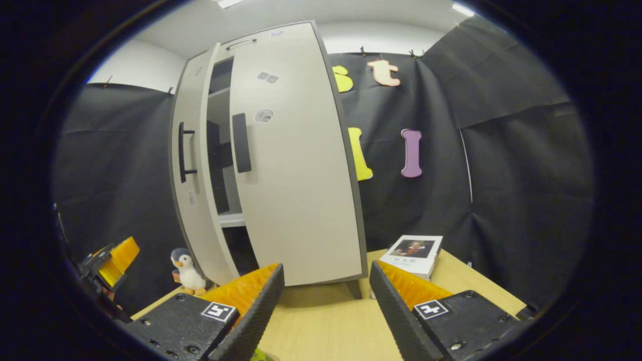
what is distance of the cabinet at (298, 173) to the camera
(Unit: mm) 378 mm
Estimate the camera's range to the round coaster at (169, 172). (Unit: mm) no round coaster in view
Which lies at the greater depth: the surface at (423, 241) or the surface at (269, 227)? the surface at (423, 241)
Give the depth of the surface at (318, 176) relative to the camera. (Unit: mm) 384 mm
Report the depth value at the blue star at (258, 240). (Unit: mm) not in view
